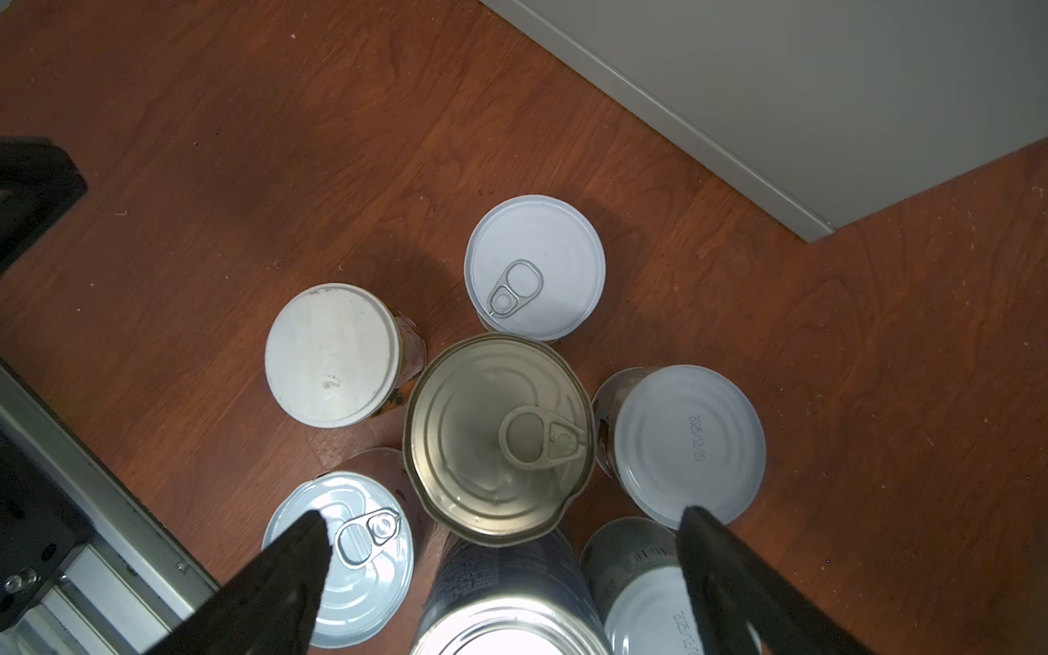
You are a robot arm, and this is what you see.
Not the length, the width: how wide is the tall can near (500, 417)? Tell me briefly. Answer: Probably around 0.074 meters.
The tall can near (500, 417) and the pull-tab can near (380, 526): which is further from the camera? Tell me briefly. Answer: The pull-tab can, it's more distant.
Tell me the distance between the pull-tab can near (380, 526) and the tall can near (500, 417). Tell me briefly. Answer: I get 0.093 meters.
